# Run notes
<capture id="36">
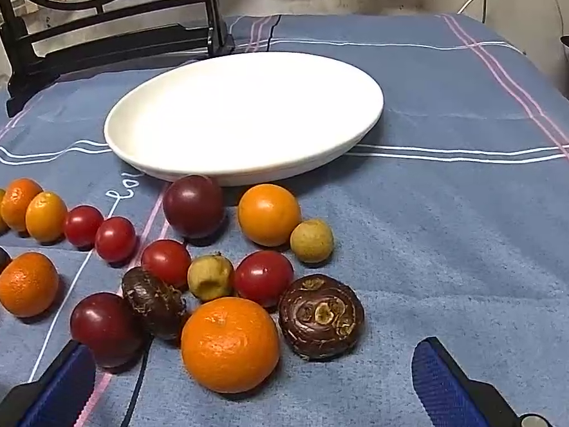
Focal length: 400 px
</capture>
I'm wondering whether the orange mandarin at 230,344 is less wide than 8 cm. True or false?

True

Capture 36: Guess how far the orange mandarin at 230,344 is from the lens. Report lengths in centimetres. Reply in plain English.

That's 16 cm.

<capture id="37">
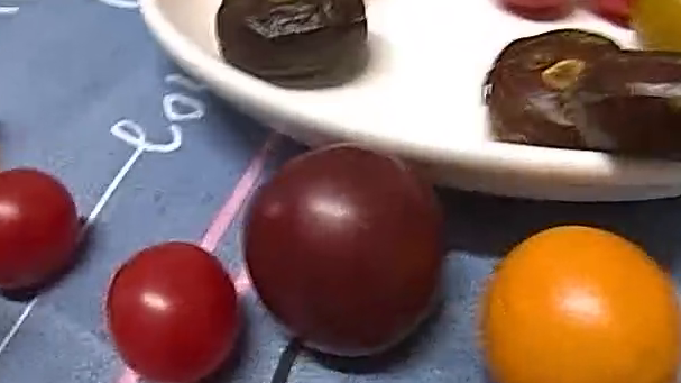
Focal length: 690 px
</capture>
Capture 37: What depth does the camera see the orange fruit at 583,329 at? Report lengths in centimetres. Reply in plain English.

It's about 11 cm away.

